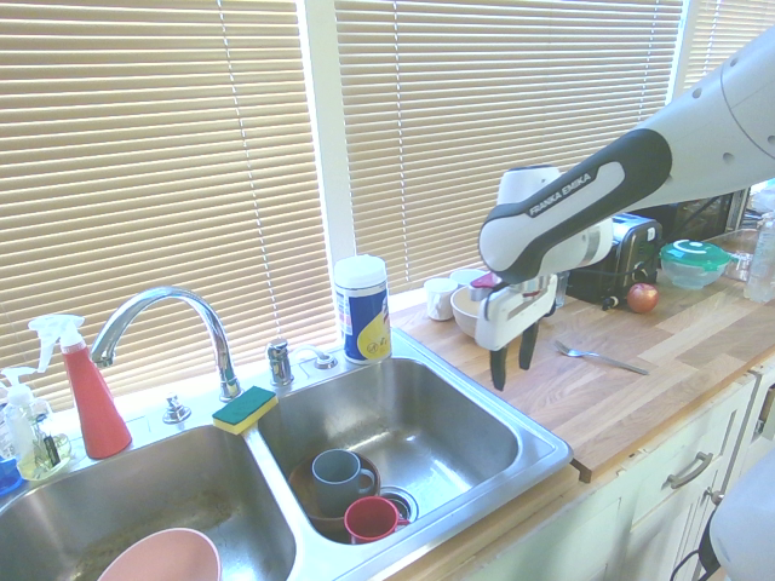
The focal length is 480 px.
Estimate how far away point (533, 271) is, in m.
0.585
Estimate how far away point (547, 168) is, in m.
0.657
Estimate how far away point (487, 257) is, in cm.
60.2
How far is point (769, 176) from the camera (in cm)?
40.5
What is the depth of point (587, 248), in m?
0.599
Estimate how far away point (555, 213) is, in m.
0.511
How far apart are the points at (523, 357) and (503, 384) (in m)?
0.089
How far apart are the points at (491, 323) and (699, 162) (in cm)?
34.7
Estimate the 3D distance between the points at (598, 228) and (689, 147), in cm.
19.2
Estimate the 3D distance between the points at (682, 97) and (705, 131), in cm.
4.6
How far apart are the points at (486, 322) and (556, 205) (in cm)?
24.0
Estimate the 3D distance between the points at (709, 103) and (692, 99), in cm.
1.9
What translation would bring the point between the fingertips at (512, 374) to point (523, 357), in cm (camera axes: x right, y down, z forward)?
2.6, -2.6, 2.4
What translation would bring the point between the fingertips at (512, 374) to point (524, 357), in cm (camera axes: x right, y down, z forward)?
2.7, -2.6, 2.2
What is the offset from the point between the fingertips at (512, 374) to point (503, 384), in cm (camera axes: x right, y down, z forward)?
-2.6, 0.9, -4.0
